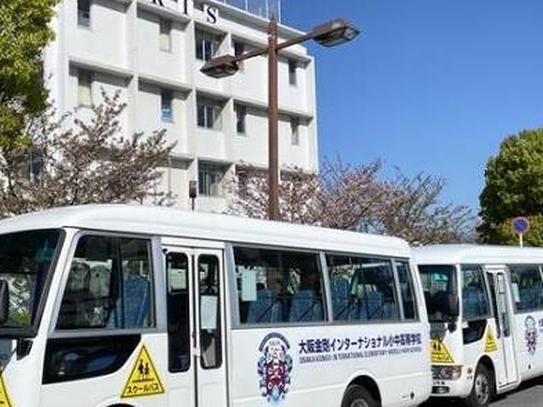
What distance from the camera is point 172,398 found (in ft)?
21.9

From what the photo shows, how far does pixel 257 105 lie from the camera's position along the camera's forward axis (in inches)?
1527

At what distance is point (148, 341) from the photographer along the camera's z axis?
21.4 feet

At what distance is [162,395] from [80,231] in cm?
159

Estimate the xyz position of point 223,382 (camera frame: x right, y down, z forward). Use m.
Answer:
(-0.45, 1.66, 7.16)

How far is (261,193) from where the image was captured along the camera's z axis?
1114 inches

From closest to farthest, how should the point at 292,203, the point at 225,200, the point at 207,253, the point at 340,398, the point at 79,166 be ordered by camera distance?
the point at 207,253, the point at 340,398, the point at 79,166, the point at 292,203, the point at 225,200

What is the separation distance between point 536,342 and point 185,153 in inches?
923

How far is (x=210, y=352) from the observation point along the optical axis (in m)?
7.12

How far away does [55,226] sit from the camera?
20.3 ft

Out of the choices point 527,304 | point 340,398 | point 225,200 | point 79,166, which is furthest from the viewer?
point 225,200

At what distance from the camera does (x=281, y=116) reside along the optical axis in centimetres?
4054

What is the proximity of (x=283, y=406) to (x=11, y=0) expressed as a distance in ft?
18.9

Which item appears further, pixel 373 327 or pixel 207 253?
pixel 373 327

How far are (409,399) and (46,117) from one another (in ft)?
44.6

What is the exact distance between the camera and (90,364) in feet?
20.0

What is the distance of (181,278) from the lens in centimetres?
698

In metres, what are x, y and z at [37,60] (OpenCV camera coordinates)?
(-3.09, -1.90, 10.06)

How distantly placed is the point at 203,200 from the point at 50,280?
29.2 meters

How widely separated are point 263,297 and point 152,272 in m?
1.49

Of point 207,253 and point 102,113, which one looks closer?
point 207,253

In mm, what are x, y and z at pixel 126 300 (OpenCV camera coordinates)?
(-1223, 815, 6481)
